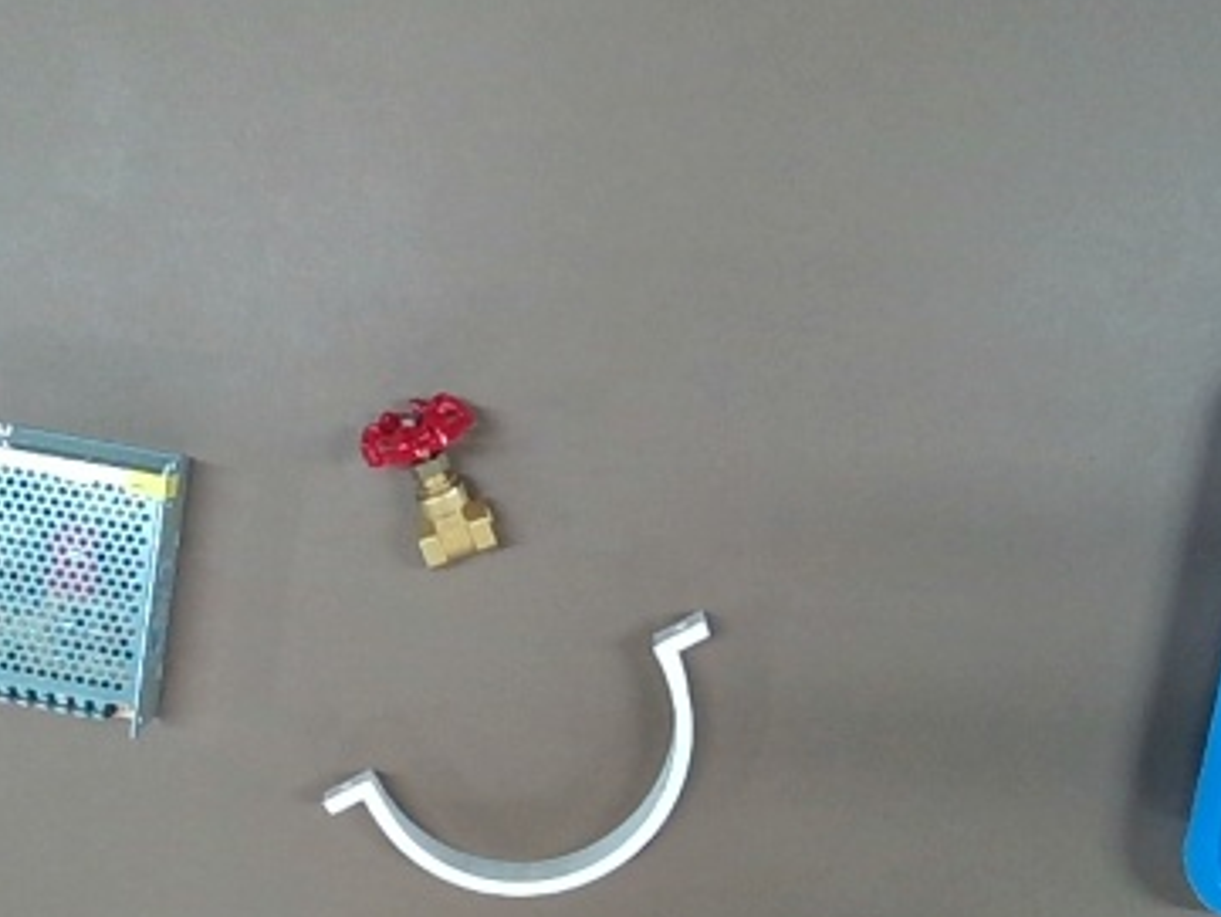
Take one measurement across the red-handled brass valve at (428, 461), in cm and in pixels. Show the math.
Actual span: about 7.2 cm
Edge pixels: (409, 406), (462, 556)
Span in the image = sqrt((462 - 409)^2 + (556 - 406)^2) = 159 px
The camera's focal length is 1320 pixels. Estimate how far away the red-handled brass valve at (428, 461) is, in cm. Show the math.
Distance from the camera = focal length * actual span / span in the image = 1320 * 7.2 / 159 = 59.8 cm
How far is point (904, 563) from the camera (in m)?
0.609
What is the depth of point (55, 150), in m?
0.597
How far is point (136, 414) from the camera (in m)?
0.617
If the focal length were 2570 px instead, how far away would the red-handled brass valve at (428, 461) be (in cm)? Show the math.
Distance from the camera = focal length * actual span / span in the image = 2570 * 7.2 / 159 = 116.4 cm
